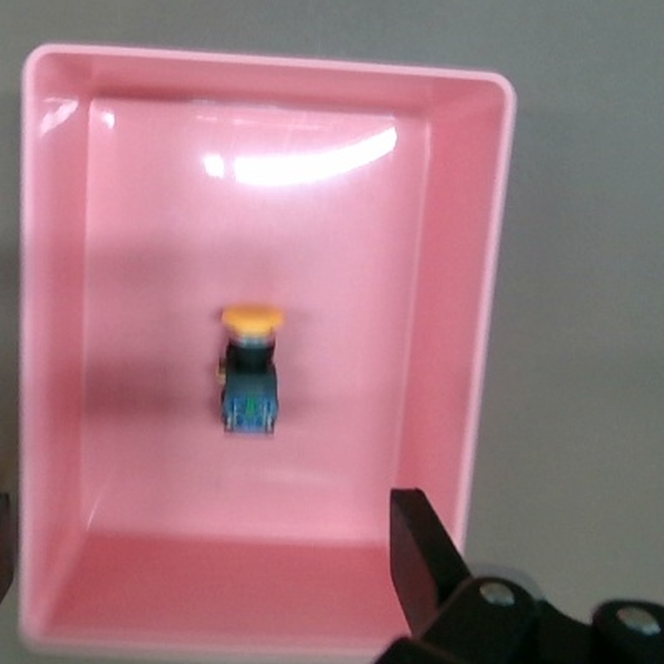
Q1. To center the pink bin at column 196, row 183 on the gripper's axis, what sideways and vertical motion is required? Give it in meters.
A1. Left 0.016 meters; up 0.085 meters.

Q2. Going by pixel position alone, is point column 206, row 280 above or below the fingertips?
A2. Above.

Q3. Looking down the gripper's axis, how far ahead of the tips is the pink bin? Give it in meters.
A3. Approximately 0.261 meters.

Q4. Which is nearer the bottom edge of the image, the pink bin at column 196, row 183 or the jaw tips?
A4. The jaw tips.

